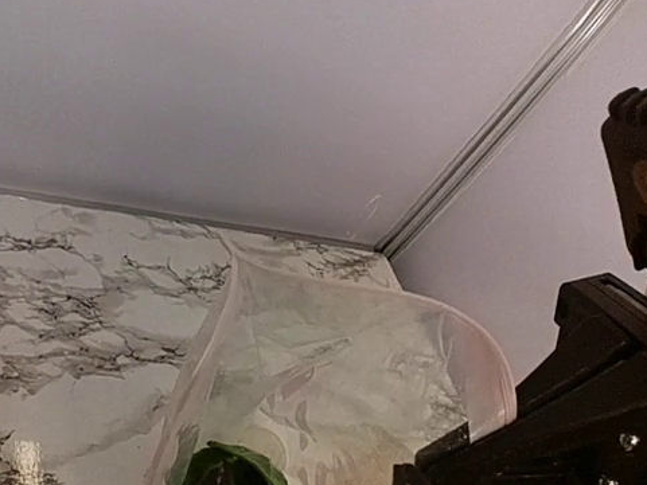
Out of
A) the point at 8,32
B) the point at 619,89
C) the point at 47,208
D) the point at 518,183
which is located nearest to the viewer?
the point at 8,32

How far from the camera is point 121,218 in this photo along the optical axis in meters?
0.514

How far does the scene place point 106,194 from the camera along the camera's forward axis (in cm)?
52.6

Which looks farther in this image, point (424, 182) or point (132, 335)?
point (424, 182)

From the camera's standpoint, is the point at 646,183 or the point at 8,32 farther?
the point at 8,32

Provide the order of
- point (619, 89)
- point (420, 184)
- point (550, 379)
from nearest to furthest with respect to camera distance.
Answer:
1. point (550, 379)
2. point (619, 89)
3. point (420, 184)

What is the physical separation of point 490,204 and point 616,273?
0.239 m

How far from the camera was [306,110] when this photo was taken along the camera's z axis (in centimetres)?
55.4

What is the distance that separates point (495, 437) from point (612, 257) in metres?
0.548

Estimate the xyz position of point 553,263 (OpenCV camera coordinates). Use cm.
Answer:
(33.6, 3.0, 60.6)

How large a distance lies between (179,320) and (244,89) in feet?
0.887

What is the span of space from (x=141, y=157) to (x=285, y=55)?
8.22 inches

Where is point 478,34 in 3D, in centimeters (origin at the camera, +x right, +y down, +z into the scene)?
(21.2, -28.3, 55.1)

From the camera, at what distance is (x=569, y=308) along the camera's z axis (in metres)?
0.156

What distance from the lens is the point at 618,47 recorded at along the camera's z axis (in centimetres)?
54.7

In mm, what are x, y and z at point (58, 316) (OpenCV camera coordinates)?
(-253, 70, 380)

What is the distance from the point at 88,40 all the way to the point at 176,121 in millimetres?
146

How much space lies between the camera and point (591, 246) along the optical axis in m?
0.564

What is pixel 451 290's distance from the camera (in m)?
0.738

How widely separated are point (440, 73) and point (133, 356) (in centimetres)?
51.9

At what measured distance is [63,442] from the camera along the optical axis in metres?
0.305

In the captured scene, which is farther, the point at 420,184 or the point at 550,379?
the point at 420,184

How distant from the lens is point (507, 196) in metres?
0.680
